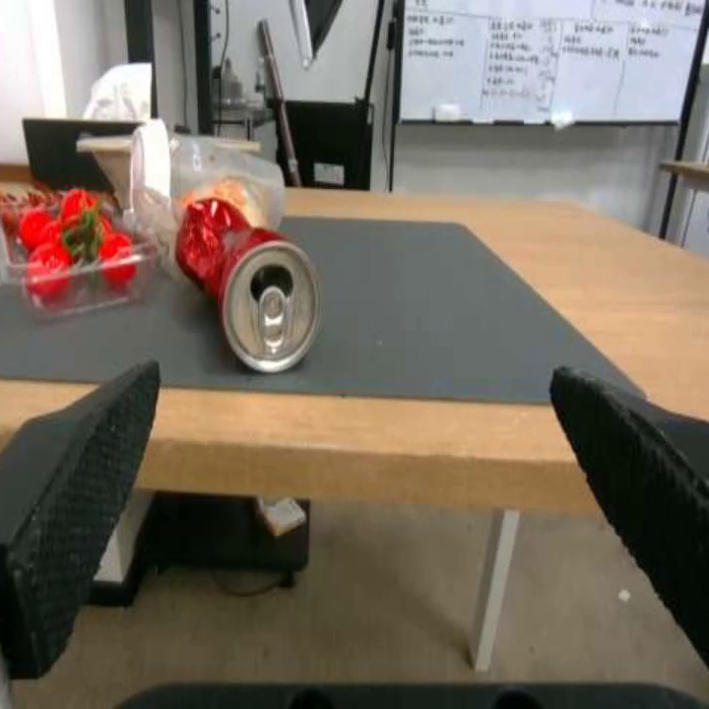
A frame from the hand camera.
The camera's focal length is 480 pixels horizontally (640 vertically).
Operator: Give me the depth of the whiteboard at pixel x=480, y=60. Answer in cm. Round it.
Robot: 235cm from the camera.
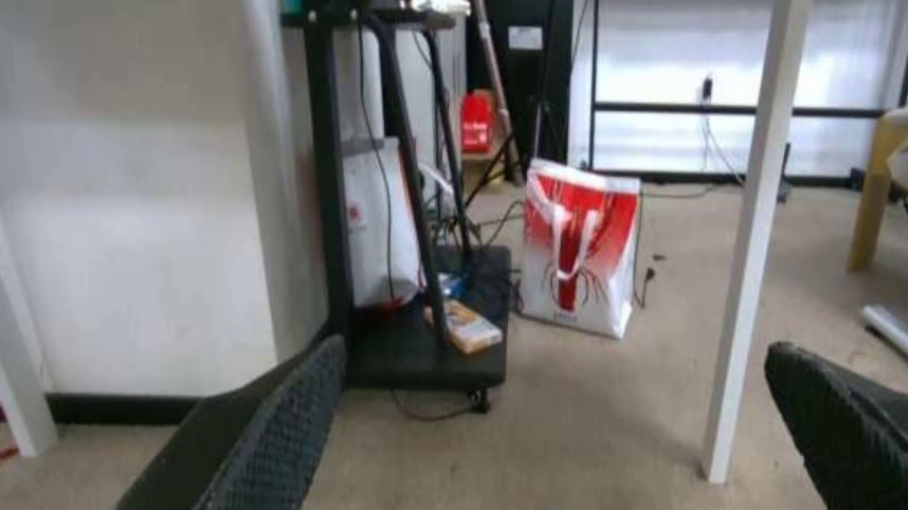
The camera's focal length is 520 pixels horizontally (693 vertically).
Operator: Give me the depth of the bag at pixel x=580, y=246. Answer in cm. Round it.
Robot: 129cm from the camera.
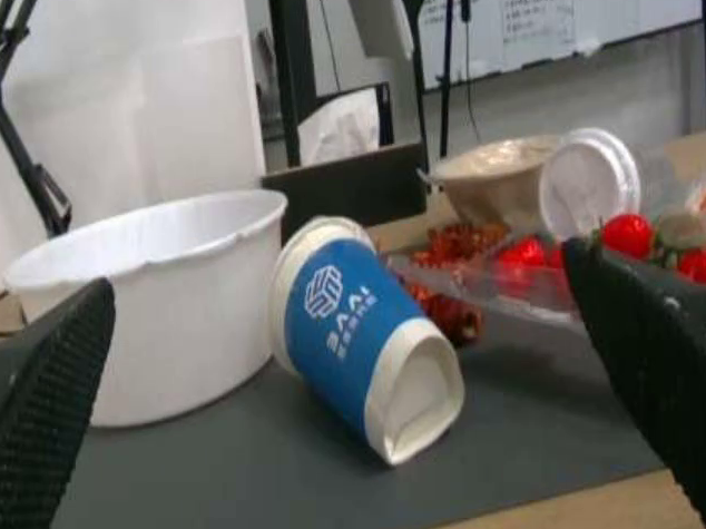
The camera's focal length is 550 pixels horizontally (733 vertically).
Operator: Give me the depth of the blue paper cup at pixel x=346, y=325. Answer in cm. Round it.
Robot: 30cm from the camera.
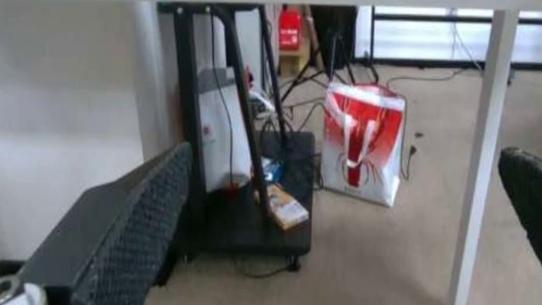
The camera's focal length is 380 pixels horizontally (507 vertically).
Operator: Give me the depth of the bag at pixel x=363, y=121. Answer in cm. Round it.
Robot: 134cm from the camera.
